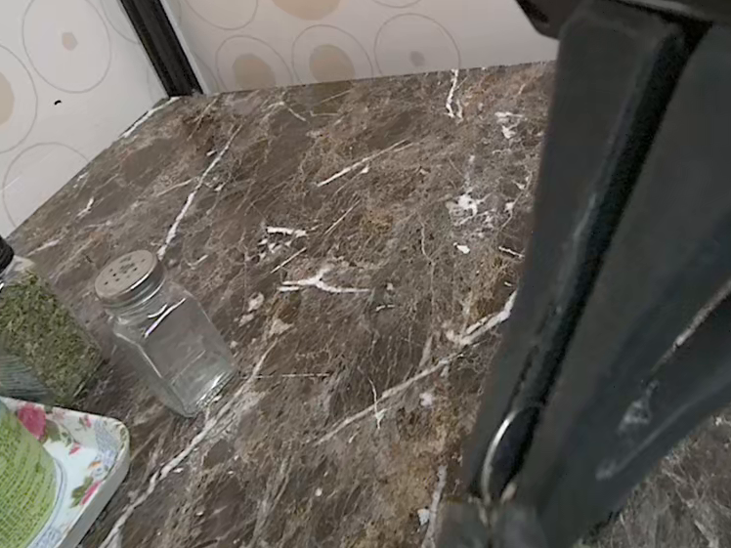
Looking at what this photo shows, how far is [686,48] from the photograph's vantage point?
0.090 meters

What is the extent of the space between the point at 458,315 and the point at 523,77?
0.277m

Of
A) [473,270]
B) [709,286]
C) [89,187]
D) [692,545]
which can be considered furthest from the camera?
[89,187]

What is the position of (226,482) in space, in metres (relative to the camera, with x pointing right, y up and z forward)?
(-0.068, -0.098, 0.380)

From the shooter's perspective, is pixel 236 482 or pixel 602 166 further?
pixel 236 482

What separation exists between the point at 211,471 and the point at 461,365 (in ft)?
0.466

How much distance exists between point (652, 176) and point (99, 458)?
396 mm

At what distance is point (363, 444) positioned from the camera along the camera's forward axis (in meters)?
0.363

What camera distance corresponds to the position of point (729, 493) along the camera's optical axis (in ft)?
0.902

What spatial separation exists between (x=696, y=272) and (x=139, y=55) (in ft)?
2.791

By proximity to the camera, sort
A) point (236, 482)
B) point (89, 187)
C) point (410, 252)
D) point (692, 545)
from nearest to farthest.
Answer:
point (692, 545) < point (236, 482) < point (410, 252) < point (89, 187)

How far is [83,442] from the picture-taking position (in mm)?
432

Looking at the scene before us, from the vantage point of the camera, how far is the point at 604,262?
98mm

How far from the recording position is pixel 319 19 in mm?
747

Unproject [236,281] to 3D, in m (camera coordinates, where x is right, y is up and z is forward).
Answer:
(-0.088, -0.002, 0.504)

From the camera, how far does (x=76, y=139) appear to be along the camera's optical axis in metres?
0.775

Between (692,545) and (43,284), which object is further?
(43,284)

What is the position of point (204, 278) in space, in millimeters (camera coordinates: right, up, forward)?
(-113, 0, 519)

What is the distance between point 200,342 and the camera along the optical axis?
1.350 ft

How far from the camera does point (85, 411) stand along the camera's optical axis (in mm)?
458

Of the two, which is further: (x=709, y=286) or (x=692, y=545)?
(x=692, y=545)

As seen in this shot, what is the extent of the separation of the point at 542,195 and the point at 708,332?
4.1 centimetres

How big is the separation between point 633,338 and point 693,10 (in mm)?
46
